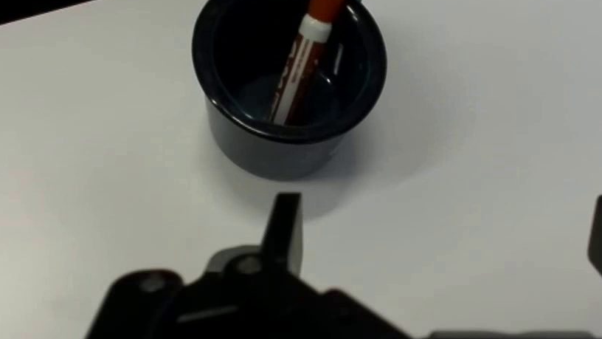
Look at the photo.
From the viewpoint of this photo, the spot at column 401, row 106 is 384 mm away.
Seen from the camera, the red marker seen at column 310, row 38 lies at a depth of 299 mm.
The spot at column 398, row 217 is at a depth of 360 mm.
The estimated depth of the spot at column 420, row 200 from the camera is 365 mm.
